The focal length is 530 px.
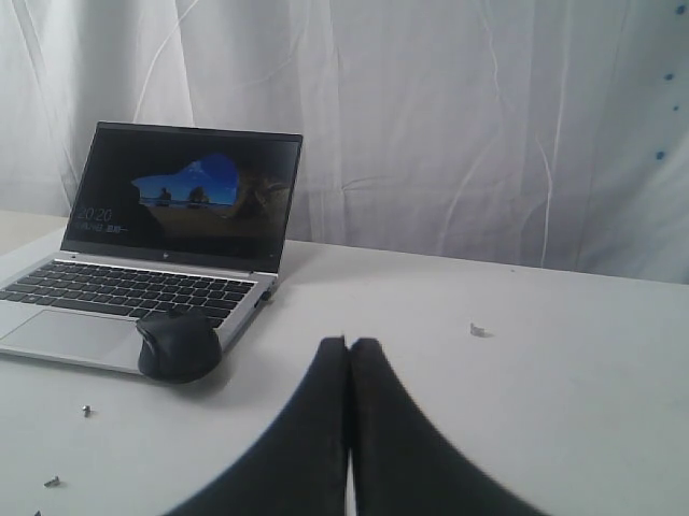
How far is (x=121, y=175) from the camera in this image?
0.718 meters

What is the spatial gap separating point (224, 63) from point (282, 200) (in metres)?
0.285

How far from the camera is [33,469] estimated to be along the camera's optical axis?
14.82 inches

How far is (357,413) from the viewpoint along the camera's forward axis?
3.46 inches

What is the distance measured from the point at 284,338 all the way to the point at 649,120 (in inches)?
22.05

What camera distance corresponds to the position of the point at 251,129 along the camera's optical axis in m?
0.855

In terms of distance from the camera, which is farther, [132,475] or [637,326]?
[637,326]

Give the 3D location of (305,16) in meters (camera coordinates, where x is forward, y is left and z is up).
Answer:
(0.778, 0.056, 0.317)

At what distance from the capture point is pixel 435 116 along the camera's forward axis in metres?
0.779

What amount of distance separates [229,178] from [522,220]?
0.435 m

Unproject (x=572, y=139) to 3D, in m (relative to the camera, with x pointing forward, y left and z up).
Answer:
(0.745, -0.319, 0.132)

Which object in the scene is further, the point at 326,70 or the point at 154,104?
the point at 154,104

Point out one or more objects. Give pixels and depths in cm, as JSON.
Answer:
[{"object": "creased white fabric curtain", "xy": [486, 118], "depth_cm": 76.3}, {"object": "black rounded computer mouse", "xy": [178, 344], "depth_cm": 45.7}, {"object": "dark lit screen", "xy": [160, 257], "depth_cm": 67.9}]

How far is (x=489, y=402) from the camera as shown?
17.97 inches

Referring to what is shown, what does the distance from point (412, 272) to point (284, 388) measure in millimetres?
293

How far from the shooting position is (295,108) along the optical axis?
32.55 inches

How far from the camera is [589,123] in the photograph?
73.2cm

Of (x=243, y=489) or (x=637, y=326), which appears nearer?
(x=243, y=489)
